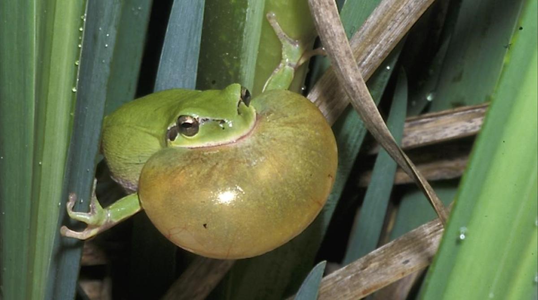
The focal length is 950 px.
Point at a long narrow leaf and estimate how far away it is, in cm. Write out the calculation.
Location: (379, 184)
Edges: (357, 259), (403, 71)
Apparent size = sqrt((403 - 357)^2 + (259 - 71)^2) = 194 px
True size ≈ 3.8 cm
Depth = focal length * true size / apparent size = 950 * 3.8 / 194 = 18.6 cm
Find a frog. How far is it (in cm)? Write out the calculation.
Location: (219, 163)
Edges: (69, 198), (333, 137)
Apparent size = sqrt((333 - 69)^2 + (198 - 137)^2) = 271 px
True size ≈ 4.2 cm
Depth = focal length * true size / apparent size = 950 * 4.2 / 271 = 14.7 cm
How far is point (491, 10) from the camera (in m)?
0.18
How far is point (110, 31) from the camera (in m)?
0.14
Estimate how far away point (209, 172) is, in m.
0.14
